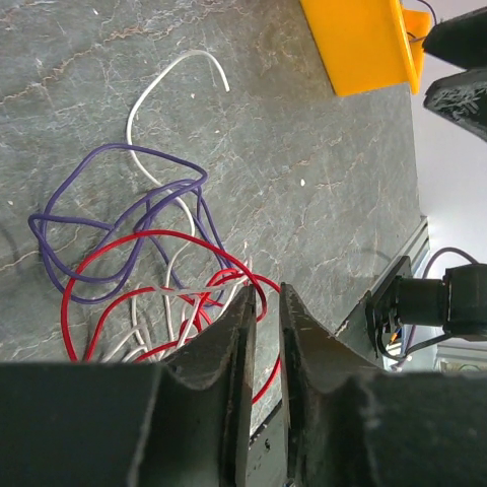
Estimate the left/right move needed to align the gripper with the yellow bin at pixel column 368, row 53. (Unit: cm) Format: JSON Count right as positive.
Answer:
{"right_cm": 8.8}
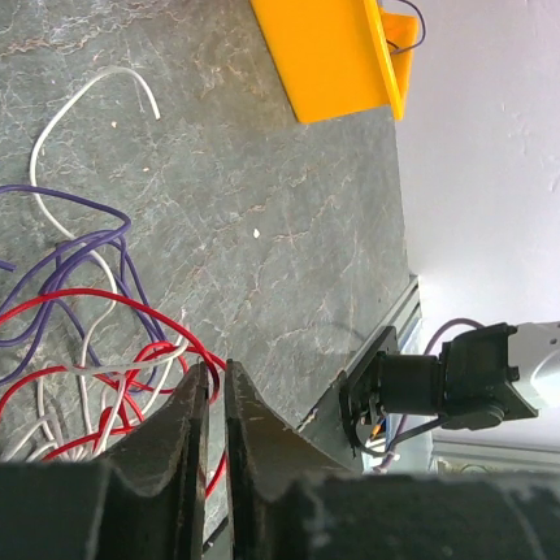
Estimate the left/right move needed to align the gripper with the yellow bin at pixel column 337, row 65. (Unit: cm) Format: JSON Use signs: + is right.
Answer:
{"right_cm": 8.2}
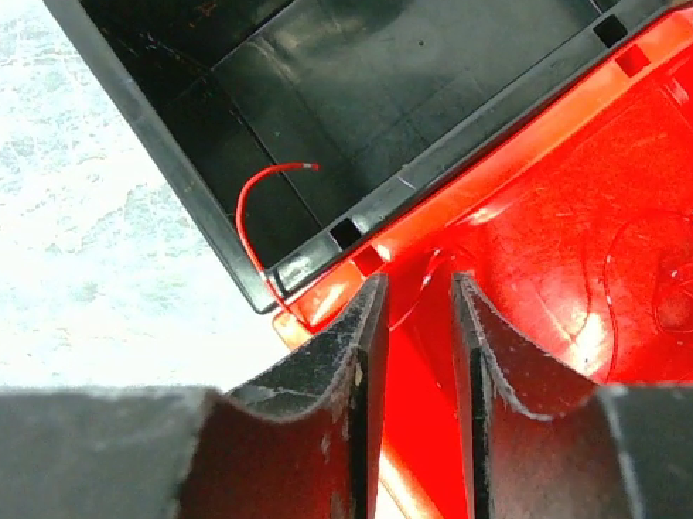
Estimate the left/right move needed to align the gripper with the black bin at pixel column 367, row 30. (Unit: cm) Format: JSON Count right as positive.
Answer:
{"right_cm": -2.1}
